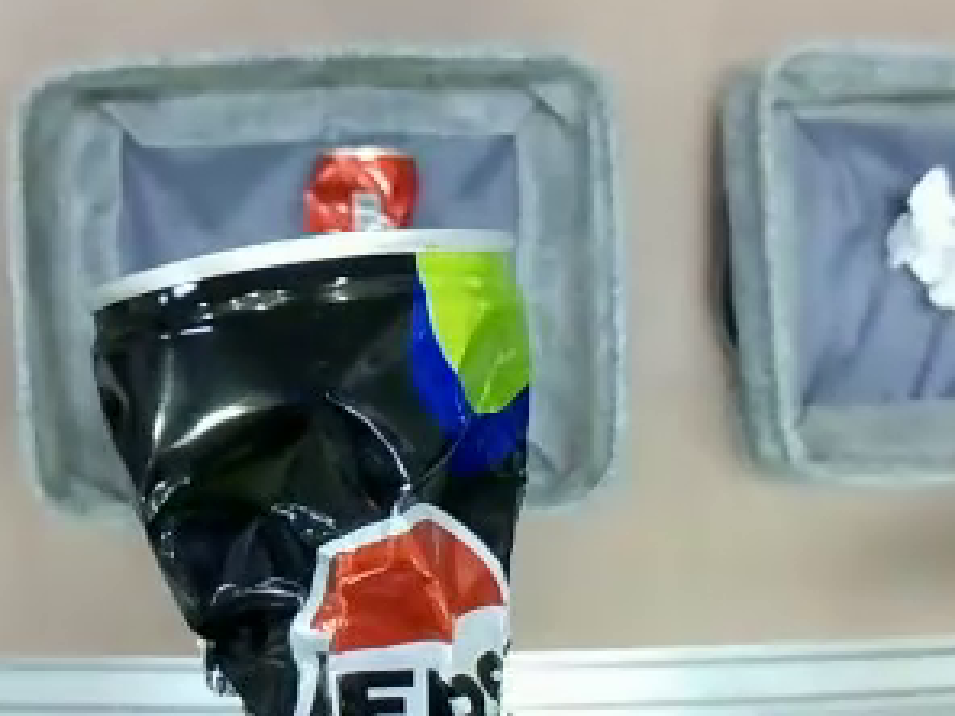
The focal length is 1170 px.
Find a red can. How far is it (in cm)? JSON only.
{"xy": [362, 185], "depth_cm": 54.9}
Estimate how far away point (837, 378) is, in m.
0.600
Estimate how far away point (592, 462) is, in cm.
56.4
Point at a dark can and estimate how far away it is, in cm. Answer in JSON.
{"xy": [314, 401], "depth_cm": 11.4}
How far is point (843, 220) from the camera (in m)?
0.586
